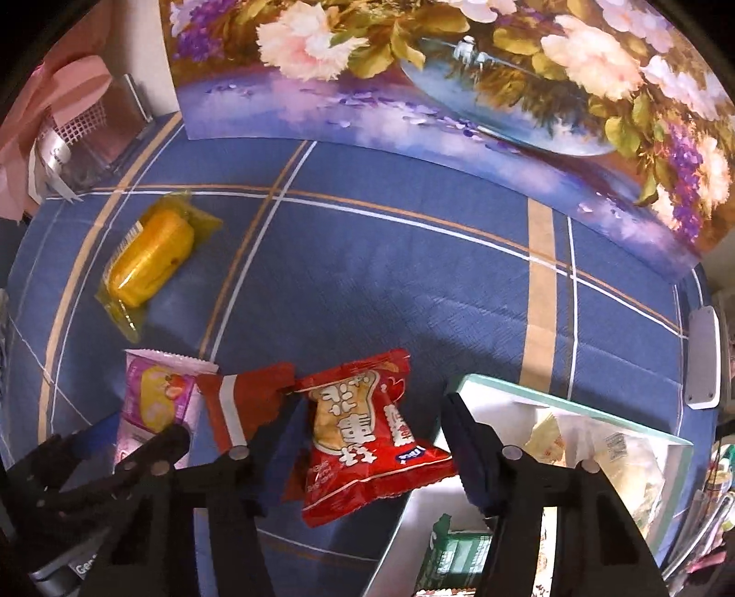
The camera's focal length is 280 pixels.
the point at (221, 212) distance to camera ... 19 cm.
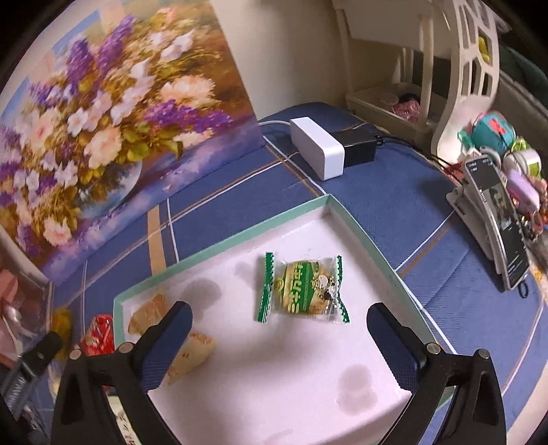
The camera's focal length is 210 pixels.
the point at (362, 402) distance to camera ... 13 cm.
